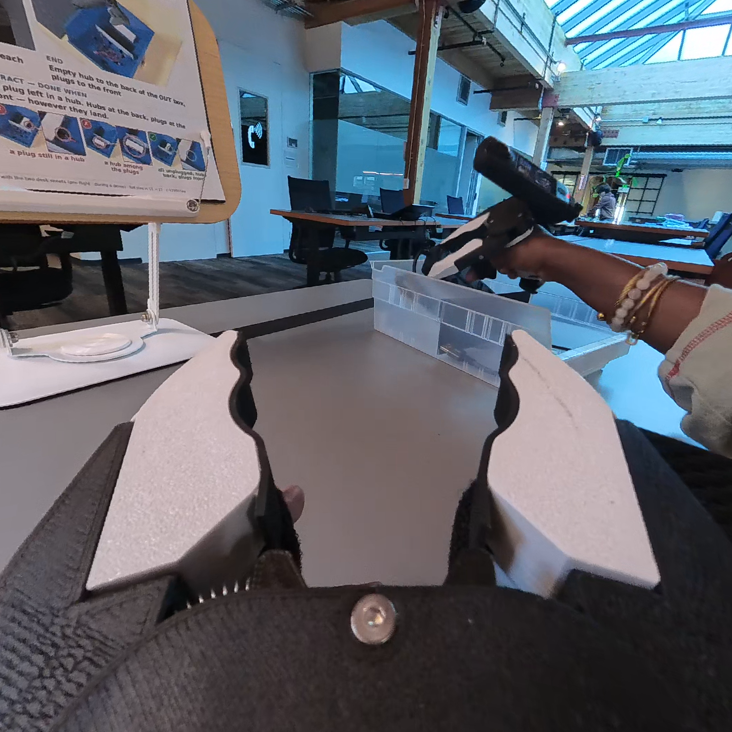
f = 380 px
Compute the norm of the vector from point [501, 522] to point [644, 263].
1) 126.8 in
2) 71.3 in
2) 71.3 in
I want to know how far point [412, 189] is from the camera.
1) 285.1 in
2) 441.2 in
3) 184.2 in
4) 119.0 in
3) 184.2 in
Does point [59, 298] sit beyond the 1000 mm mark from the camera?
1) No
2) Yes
2) Yes
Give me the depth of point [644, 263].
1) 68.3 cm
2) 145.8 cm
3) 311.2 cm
2) 145.8 cm
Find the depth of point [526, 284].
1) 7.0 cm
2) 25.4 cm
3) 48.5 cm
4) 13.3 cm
3) 48.5 cm
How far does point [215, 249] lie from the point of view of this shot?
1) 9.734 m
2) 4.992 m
2) 4.992 m
